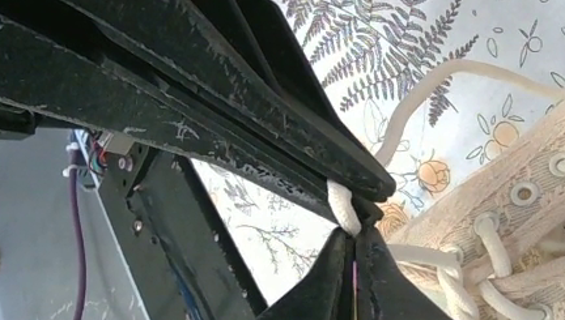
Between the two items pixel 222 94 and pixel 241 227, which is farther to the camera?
pixel 241 227

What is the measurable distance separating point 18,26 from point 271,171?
64 mm

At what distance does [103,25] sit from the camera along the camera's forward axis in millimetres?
129

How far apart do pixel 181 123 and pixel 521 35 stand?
0.17 meters

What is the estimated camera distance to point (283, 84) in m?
0.16

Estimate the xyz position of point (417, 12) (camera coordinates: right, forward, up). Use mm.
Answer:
(70, 286, 76)

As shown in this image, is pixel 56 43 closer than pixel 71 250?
Yes

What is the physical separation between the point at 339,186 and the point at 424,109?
0.15 m

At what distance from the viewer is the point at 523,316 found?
16.8 centimetres

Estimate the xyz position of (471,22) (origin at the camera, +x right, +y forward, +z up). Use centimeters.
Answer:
(9.1, 26.2, 6.6)

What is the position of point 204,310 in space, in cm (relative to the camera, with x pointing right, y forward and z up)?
(-5.7, 43.4, -11.3)

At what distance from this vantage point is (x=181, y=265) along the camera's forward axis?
456mm

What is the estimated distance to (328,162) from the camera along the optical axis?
14.3 centimetres

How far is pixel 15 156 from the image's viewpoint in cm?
77.0

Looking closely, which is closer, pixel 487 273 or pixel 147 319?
pixel 487 273

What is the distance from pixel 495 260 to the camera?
0.17 meters

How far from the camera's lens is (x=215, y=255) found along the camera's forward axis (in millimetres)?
422

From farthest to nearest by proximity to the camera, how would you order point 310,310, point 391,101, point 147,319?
1. point 147,319
2. point 391,101
3. point 310,310

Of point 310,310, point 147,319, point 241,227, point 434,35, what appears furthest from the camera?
point 147,319

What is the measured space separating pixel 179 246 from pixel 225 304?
70mm

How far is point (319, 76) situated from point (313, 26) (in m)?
0.03

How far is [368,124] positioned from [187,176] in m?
0.19

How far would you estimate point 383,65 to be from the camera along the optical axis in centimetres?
30.4
